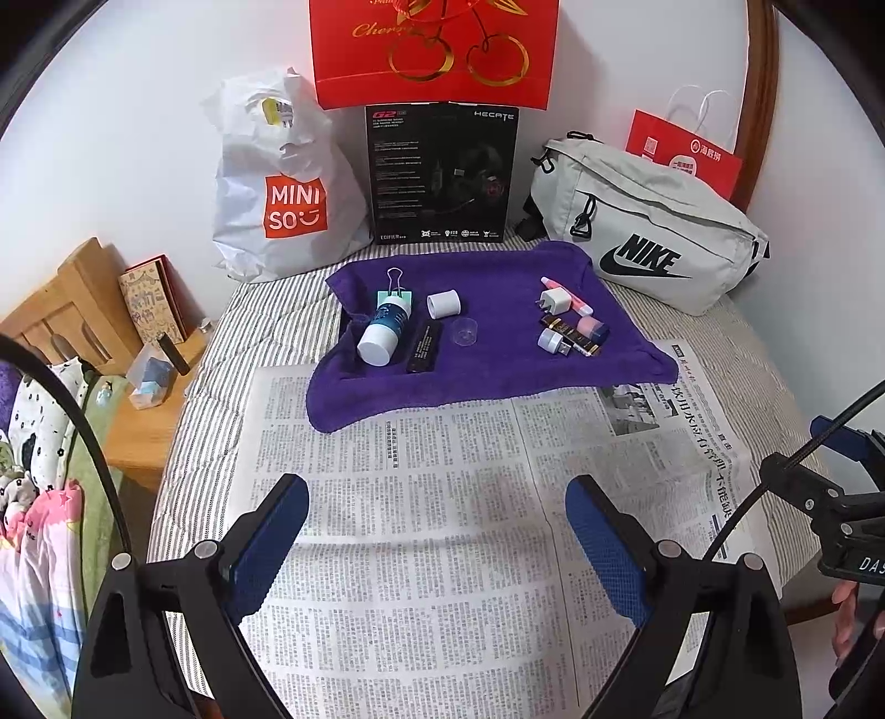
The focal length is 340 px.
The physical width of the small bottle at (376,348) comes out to 3.5 cm.
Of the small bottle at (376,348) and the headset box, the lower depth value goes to the small bottle.
